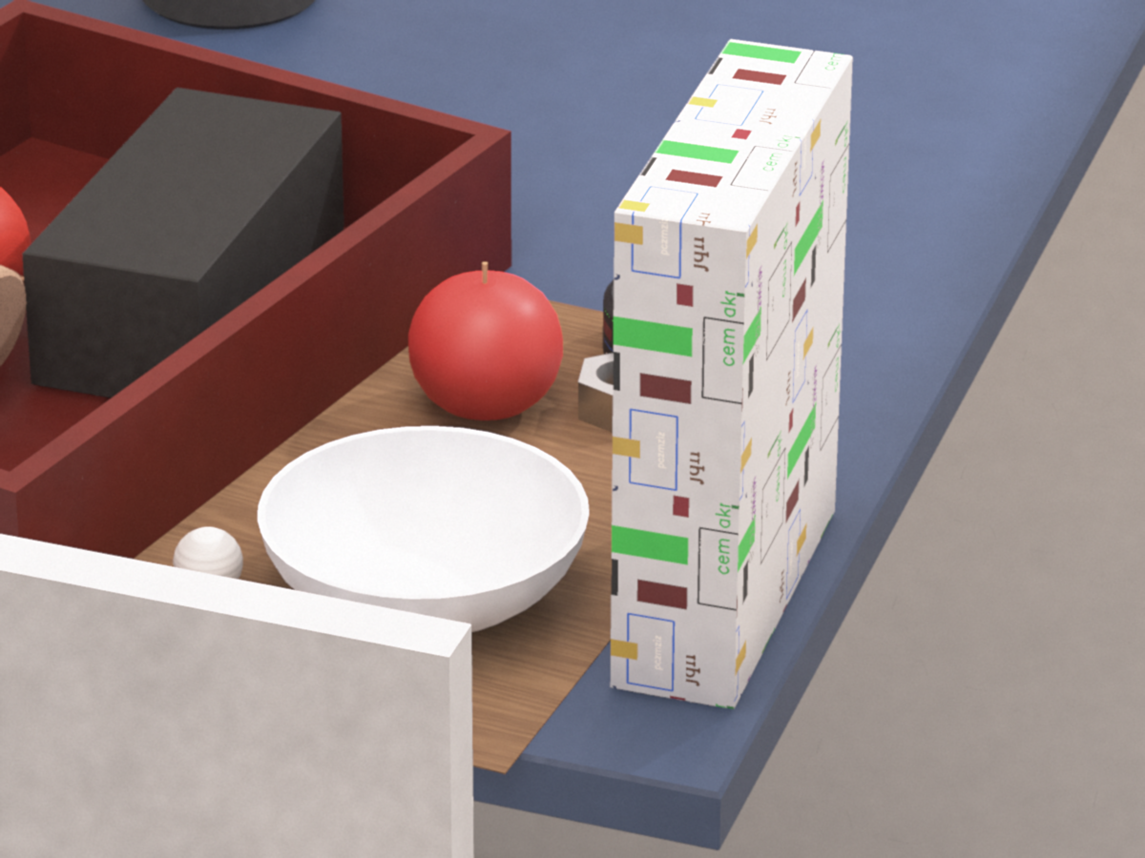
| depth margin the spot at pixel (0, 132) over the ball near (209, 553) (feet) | 1.2 |
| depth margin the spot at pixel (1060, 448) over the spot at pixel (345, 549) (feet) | 5.1 |
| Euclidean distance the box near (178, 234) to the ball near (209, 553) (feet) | 0.7 |
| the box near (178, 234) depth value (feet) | 6.7 |
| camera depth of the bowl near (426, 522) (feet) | 6.4 |
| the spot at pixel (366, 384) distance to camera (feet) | 6.8 |
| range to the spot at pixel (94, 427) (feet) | 6.2 |
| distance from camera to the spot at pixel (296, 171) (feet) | 6.9 |
